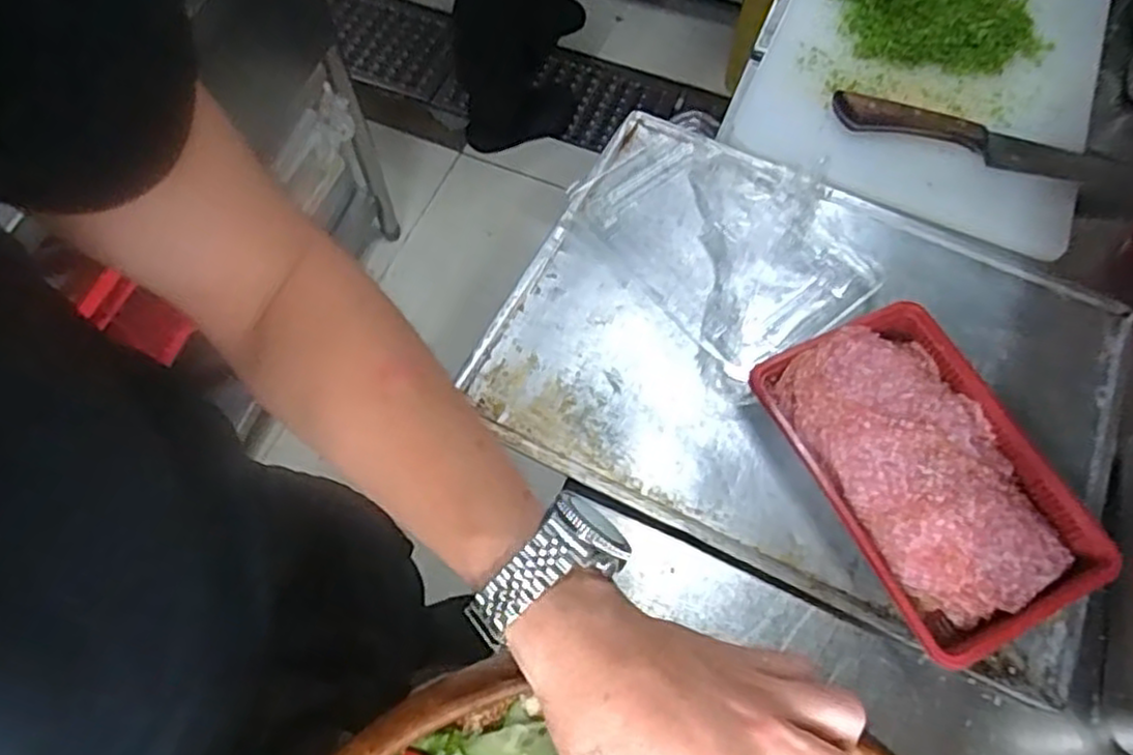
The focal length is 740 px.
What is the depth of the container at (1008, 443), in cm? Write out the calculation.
Edge pixels: (833, 330), (1030, 630)
Real size ≈ 25.1 cm
Size in pixels = √((1030 − 833)² + (630 − 330)²) = 359 px
Depth = focal length × real size / size in pixels = 740 × 25.1 / 359 = 51.7 cm
